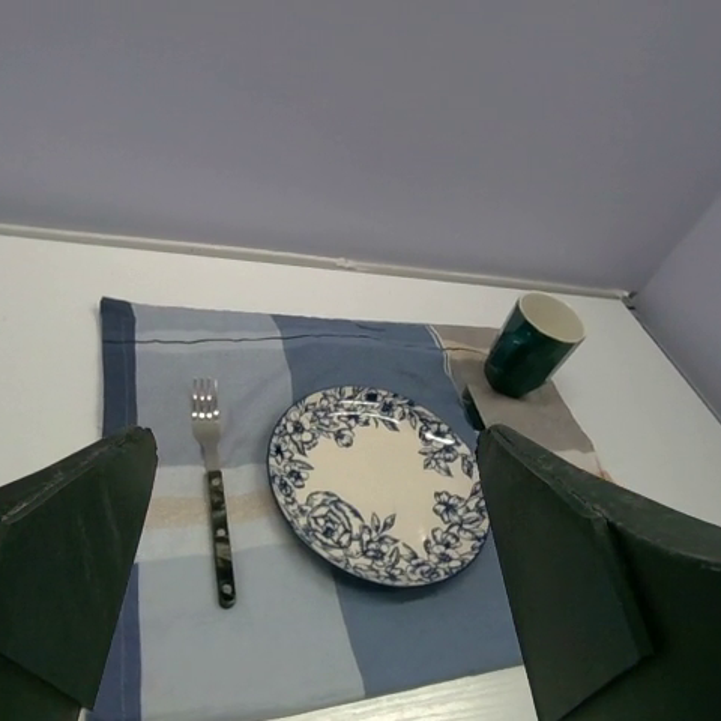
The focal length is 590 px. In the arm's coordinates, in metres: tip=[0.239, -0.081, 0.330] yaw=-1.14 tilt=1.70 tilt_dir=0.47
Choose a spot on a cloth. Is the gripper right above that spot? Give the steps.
Cloth: pixel (310, 639)
Going straight down, the gripper lands: below the picture
Offset right in the picture ≈ 0.080 m
Offset up in the picture ≈ 0.081 m
Picture right, in the arm's axes = (cos(yaw), sin(yaw)) = (cos(-1.14), sin(-1.14)) = (0.418, -0.909)
Picture up, in the arm's axes = (-sin(yaw), cos(yaw)) = (0.909, 0.418)
Move = offset right * picture right + offset up * picture up = 0.080 * (0.418, -0.909) + 0.081 * (0.909, 0.418) = (0.107, -0.039) m
Goal = tip + move = (0.239, -0.081) + (0.107, -0.039) = (0.346, -0.120) m
Distance to move = sqrt(0.107^2 + (-0.039)^2) = 0.114 m
Lined up (within 0.02 m)? 0.114 >= 0.02, so no
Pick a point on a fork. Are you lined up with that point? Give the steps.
Fork: pixel (206, 427)
Going straight down, the gripper lands: below the picture
Offset right in the picture ≈ -0.026 m
Offset up in the picture ≈ 0.255 m
Picture right, in the arm's axes = (cos(yaw), sin(yaw)) = (cos(-1.14), sin(-1.14)) = (0.418, -0.909)
Picture up, in the arm's axes = (-sin(yaw), cos(yaw)) = (0.909, 0.418)
Move = offset right * picture right + offset up * picture up = -0.026 * (0.418, -0.909) + 0.255 * (0.909, 0.418) = (0.221, 0.130) m
Goal = tip + move = (0.239, -0.081) + (0.221, 0.130) = (0.460, 0.049) m
Distance to move = sqrt(0.221^2 + 0.130^2) = 0.256 m
Lined up (within 0.02 m)? 0.256 >= 0.02, so no
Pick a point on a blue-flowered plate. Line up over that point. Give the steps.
Blue-flowered plate: pixel (373, 479)
Going straight down, the gripper lands: below the picture
Offset right in the picture ≈ 0.134 m
Offset up in the picture ≈ 0.231 m
Picture right, in the arm's axes = (cos(yaw), sin(yaw)) = (cos(-1.14), sin(-1.14)) = (0.418, -0.909)
Picture up, in the arm's axes = (-sin(yaw), cos(yaw)) = (0.909, 0.418)
Move = offset right * picture right + offset up * picture up = 0.134 * (0.418, -0.909) + 0.231 * (0.909, 0.418) = (0.266, -0.025) m
Goal = tip + move = (0.239, -0.081) + (0.266, -0.025) = (0.505, -0.106) m
Distance to move = sqrt(0.266^2 + (-0.025)^2) = 0.267 m
Lined up already (within 0.02 m)? 0.267 >= 0.02, so no
